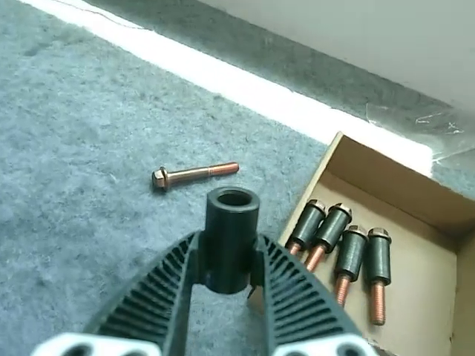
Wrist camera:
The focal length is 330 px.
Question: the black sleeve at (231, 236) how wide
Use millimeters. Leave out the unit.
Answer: 18

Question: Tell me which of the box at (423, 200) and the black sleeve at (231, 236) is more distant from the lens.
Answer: box

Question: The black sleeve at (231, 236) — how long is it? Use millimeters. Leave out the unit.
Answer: 41

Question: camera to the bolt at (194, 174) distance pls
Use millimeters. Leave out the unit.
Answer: 281

